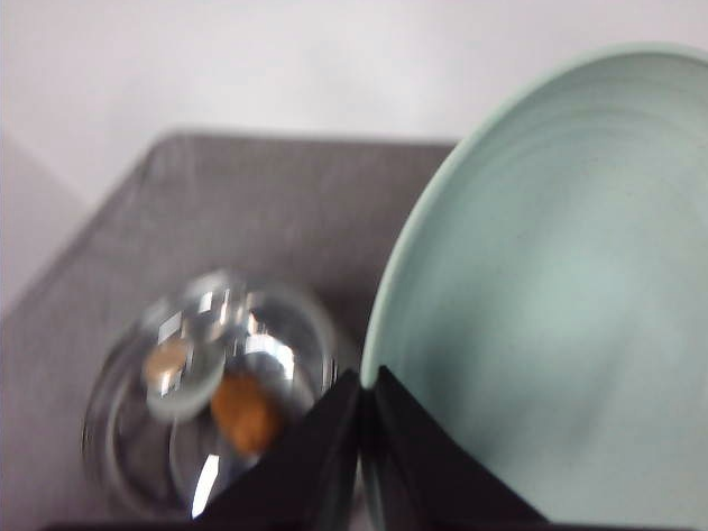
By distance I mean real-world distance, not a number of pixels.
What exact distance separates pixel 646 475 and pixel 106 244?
2.815ft

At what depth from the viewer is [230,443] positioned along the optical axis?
0.513 m

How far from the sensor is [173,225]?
0.827m

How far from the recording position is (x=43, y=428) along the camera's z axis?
2.172 ft

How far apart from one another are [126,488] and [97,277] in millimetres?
467

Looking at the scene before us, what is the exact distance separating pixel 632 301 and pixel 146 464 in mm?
441

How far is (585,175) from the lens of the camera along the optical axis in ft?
0.509

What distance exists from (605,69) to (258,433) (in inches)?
15.83

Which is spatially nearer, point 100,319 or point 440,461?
point 440,461

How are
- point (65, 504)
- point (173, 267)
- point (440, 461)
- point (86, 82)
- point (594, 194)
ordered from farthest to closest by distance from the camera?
point (86, 82)
point (173, 267)
point (65, 504)
point (594, 194)
point (440, 461)

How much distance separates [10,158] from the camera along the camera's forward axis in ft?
4.412

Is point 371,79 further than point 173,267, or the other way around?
point 173,267

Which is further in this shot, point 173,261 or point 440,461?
point 173,261

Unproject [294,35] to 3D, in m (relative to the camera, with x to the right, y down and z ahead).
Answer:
(-0.082, -0.316, 0.702)

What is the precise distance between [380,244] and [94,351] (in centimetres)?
42.2

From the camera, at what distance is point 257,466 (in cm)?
8.0

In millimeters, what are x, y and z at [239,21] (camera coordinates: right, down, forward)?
(-162, -345, 724)

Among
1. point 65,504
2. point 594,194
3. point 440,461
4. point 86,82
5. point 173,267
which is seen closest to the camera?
point 440,461

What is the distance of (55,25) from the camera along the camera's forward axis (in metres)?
0.904

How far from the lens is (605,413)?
17.0cm

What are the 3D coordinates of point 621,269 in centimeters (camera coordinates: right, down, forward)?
(8.8, 0.1, 16.7)

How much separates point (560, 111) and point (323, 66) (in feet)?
2.103

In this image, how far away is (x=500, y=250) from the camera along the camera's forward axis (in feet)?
0.493
